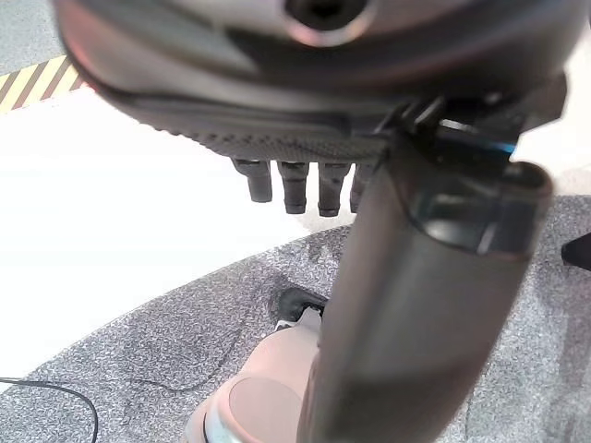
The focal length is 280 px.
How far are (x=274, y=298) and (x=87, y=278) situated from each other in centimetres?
34.0

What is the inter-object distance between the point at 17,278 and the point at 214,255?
14.18 inches

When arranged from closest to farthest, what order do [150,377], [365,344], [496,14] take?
[496,14], [365,344], [150,377]

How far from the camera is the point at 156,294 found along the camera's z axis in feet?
1.683

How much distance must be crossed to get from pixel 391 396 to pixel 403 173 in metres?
0.054

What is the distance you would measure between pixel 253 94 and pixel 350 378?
71mm

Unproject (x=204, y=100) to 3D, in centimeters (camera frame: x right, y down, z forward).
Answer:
(-2.0, -2.5, 5.5)

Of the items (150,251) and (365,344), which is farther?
(150,251)

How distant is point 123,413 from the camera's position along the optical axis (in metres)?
0.497

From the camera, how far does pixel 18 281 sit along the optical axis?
0.510 metres

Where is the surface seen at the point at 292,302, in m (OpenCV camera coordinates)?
(-0.030, 0.124, 0.498)

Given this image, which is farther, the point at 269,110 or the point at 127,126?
the point at 127,126

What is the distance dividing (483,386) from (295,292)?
376 mm

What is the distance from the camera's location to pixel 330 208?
194 mm

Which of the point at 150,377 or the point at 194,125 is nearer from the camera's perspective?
the point at 194,125

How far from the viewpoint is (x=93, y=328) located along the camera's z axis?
0.507 meters

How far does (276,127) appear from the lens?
61 millimetres

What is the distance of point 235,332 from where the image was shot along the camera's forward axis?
51.0 cm

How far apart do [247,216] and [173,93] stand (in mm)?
482

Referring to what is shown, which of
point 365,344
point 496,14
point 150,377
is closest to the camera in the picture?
point 496,14

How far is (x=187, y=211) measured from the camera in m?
0.526

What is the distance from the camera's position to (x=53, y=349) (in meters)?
0.503

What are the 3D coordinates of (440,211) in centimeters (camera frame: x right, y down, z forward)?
(2.3, -0.3, 4.9)
